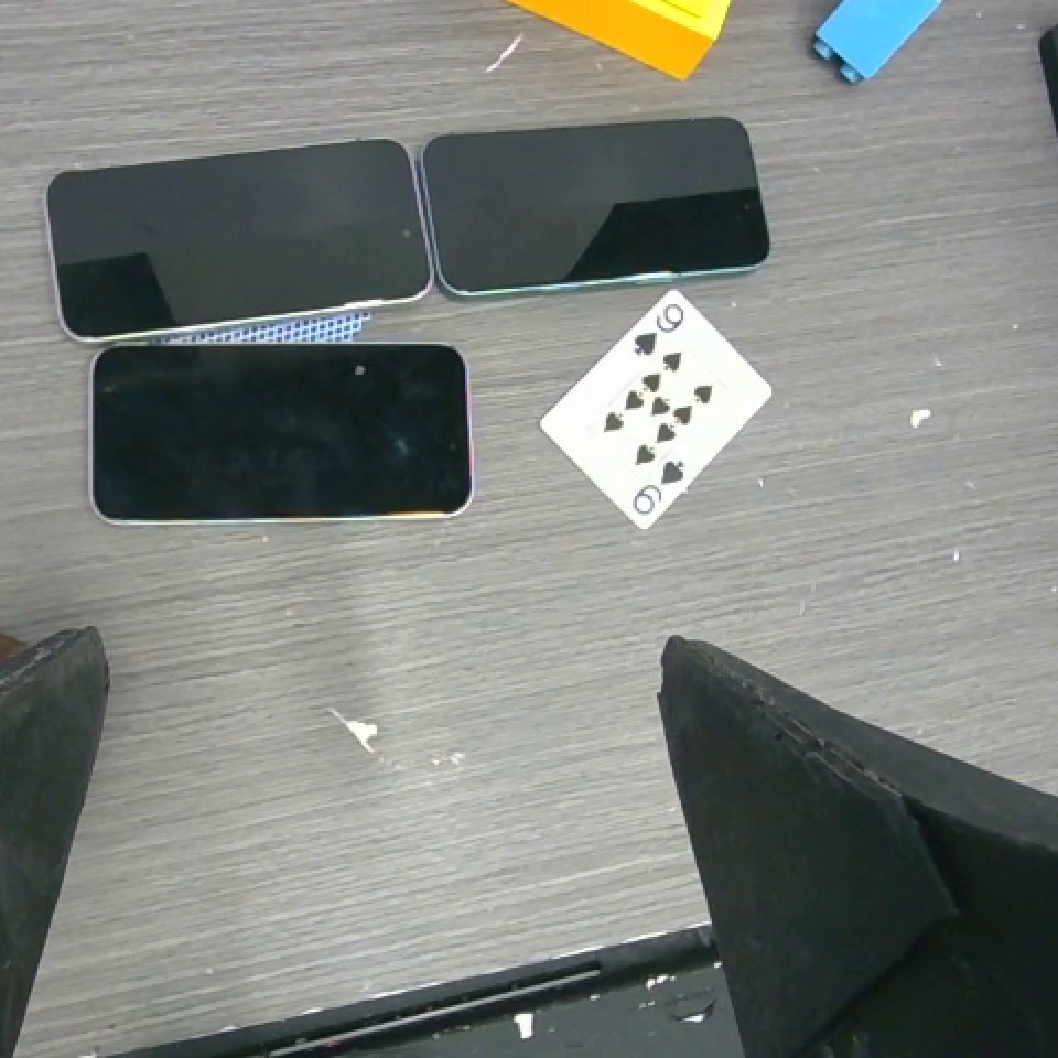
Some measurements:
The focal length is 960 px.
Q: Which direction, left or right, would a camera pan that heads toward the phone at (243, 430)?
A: left
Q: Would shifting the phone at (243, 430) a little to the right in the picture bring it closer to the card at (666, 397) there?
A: yes
